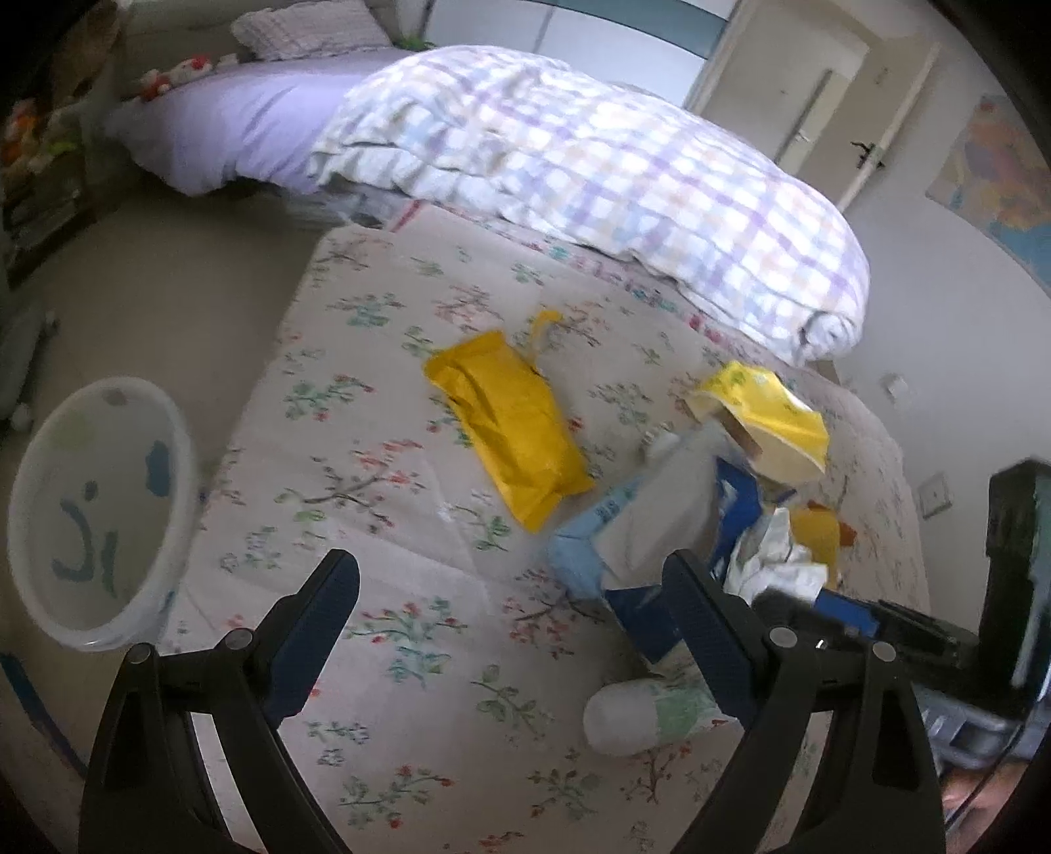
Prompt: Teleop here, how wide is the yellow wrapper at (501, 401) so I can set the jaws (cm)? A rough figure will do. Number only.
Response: 6

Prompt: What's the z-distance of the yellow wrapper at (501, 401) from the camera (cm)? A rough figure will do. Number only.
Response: 24

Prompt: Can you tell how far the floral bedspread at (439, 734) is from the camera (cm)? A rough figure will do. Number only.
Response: 15

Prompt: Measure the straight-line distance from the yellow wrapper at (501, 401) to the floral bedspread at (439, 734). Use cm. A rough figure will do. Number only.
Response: 19

